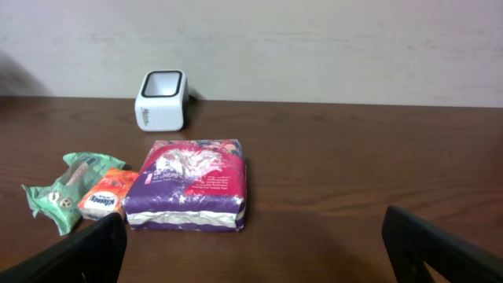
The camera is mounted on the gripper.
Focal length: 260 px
How far does the teal packet at (53, 200) sit from the gripper fingertips in mm? Answer in a sentence. -> Distance from the claw tips to the teal packet at (53, 200) is estimated at 297 millimetres.
